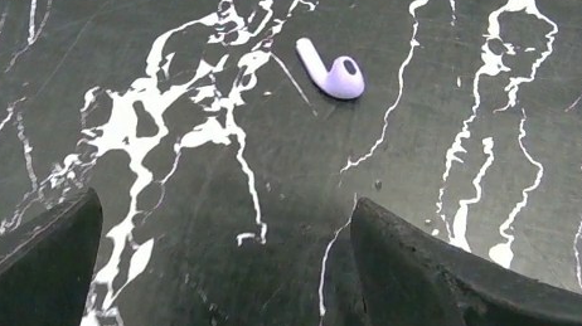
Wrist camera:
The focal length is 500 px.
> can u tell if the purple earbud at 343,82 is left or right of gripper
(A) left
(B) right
(B) right
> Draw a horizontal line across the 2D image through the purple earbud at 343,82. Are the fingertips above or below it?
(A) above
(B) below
(B) below
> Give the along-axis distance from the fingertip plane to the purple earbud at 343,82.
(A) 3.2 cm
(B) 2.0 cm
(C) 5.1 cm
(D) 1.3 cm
(C) 5.1 cm
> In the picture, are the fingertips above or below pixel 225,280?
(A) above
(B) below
(A) above
